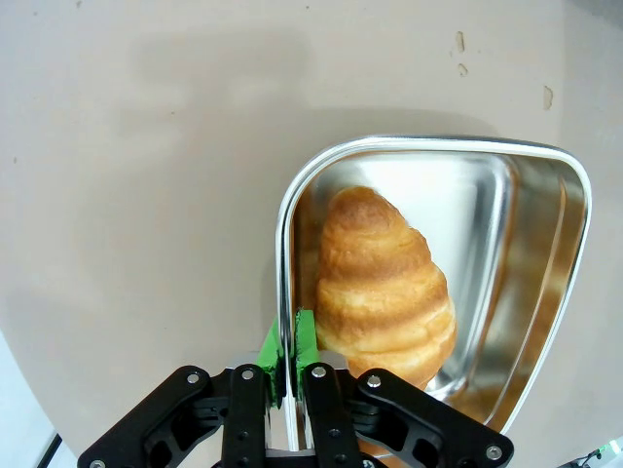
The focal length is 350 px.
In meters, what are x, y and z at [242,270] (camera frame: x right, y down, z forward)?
(-0.035, 0.016, 0.179)

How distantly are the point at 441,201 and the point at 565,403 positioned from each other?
257 millimetres

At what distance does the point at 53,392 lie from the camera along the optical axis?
0.722 ft

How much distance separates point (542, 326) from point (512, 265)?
3.8 centimetres

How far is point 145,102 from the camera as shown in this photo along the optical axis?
144mm

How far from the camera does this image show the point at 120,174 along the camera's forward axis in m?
0.16

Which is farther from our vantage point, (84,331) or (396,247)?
(84,331)

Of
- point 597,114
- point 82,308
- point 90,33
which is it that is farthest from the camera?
point 82,308

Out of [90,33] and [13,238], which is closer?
[90,33]

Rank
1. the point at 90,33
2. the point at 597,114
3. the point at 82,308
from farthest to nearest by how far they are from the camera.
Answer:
the point at 82,308 > the point at 597,114 > the point at 90,33

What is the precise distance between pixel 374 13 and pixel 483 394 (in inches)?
8.91

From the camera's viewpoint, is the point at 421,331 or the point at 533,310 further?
the point at 533,310

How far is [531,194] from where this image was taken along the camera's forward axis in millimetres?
155

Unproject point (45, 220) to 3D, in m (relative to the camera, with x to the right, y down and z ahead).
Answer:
(-0.154, -0.011, 0.163)

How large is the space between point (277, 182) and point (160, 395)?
105 mm

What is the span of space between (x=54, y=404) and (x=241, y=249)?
24.4 cm

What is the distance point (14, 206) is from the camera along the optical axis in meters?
0.16

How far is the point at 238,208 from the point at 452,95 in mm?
115

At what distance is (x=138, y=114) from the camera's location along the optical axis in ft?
0.48

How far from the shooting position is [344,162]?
0.514 ft

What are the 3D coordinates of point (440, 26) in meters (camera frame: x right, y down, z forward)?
(0.059, -0.097, 0.134)

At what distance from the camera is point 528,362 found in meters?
0.17

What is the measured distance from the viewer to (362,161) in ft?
0.52
